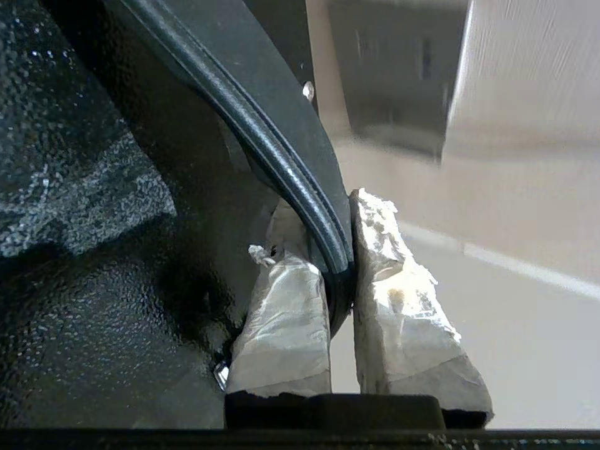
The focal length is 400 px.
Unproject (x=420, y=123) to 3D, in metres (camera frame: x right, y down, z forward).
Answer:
(0.097, -0.082, 0.325)

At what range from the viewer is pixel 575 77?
0.773 feet

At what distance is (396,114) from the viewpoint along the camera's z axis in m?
0.32

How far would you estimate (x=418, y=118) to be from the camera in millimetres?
319

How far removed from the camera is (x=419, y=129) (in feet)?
1.09

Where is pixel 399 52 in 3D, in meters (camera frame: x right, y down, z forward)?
(0.065, -0.113, 0.263)

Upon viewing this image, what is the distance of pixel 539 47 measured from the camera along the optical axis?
22.6 centimetres

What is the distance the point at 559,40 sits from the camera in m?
0.22

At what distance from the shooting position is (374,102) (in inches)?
12.59

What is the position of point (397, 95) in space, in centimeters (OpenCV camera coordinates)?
(7.3, -9.7, 30.2)

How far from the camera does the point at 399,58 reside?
268 millimetres

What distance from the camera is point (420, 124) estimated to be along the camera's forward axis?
1.070 ft
